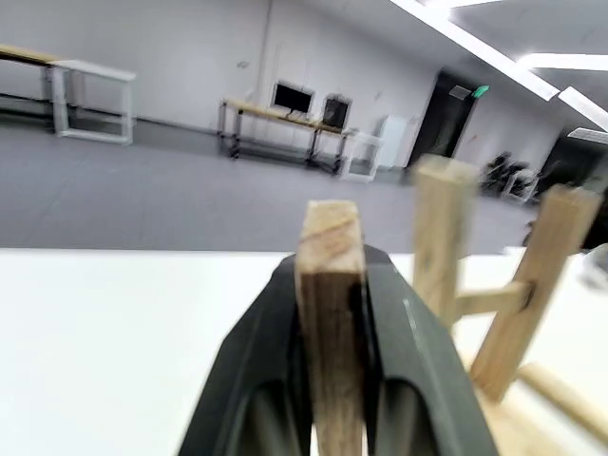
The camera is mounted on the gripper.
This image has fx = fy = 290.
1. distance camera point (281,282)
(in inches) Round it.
~3in
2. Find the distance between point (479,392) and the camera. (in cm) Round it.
~31cm
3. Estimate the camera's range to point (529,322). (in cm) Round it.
~28cm
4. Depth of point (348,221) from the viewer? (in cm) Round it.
~8cm
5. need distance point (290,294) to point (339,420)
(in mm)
~36mm
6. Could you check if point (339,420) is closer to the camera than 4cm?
no
